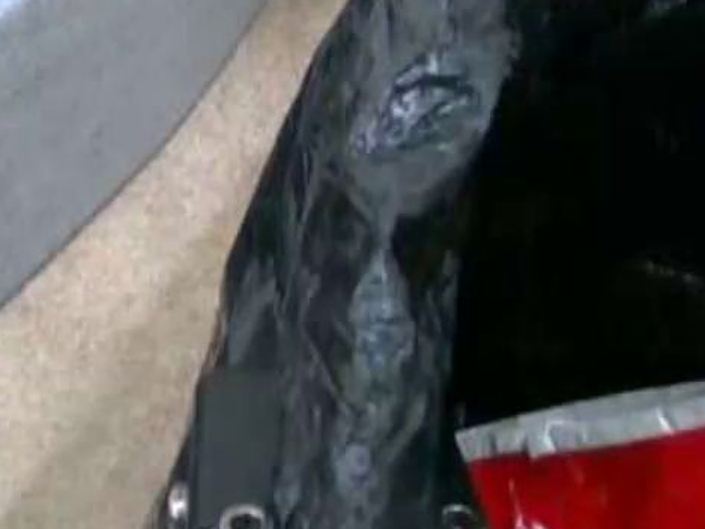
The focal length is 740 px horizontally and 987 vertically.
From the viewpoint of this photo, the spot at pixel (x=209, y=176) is 647 mm away.
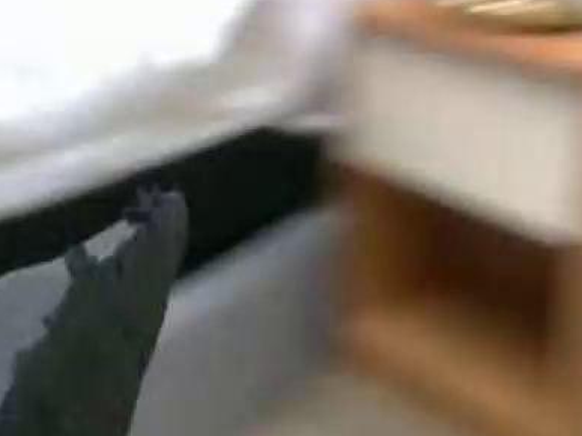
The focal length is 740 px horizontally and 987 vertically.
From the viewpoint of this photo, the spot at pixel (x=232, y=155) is 1004 mm away.
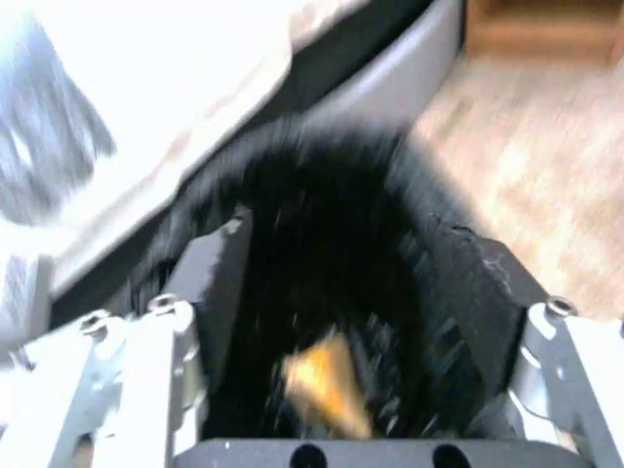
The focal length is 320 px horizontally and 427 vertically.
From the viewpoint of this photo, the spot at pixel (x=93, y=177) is 416 mm away.
